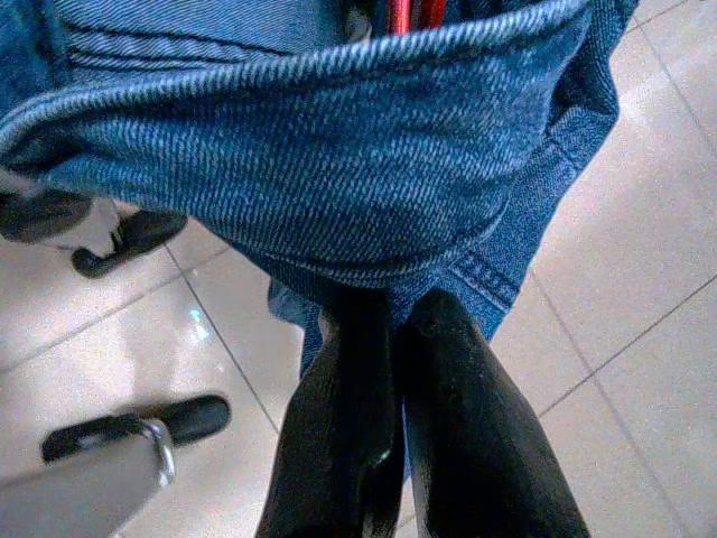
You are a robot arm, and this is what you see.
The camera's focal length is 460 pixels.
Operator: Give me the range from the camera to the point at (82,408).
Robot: 67.3 cm or so.
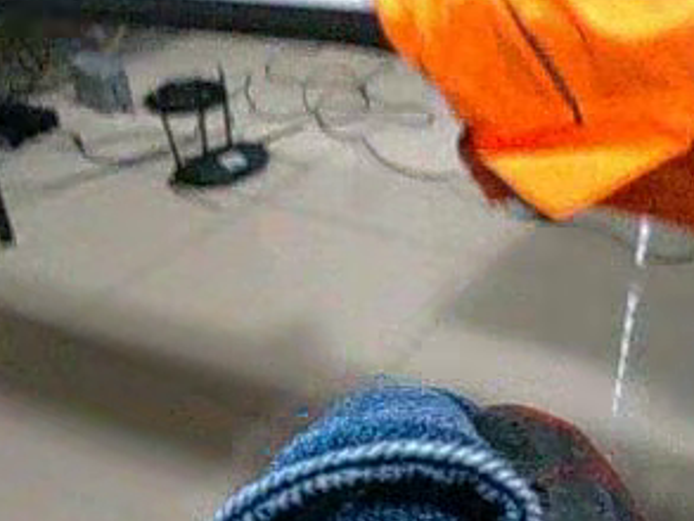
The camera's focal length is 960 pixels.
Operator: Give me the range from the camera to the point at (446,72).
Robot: 48.9 cm or so.
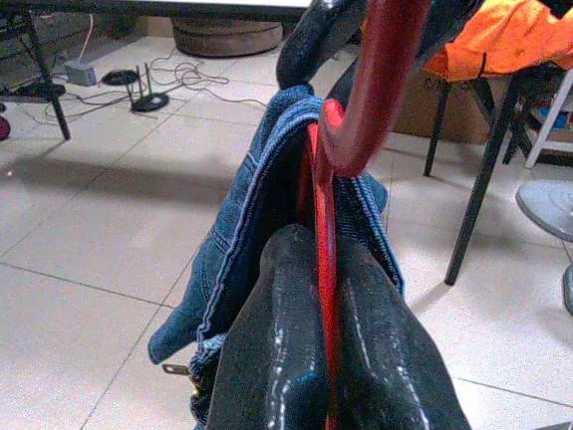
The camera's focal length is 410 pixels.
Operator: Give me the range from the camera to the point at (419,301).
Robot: 110.8 cm or so.
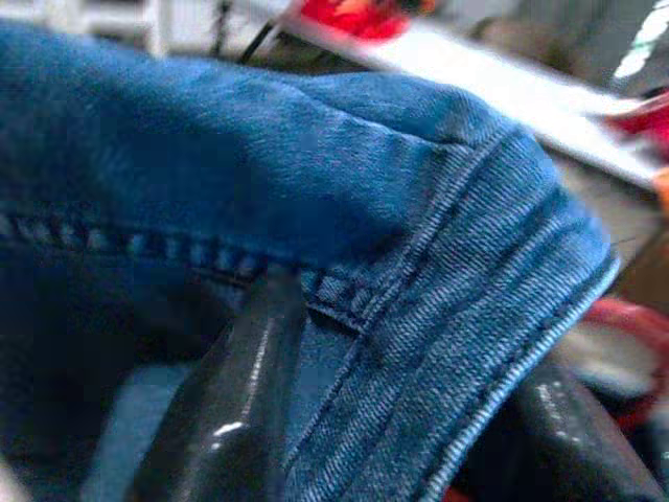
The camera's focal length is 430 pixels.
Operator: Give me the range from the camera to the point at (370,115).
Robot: 10.0 cm or so.
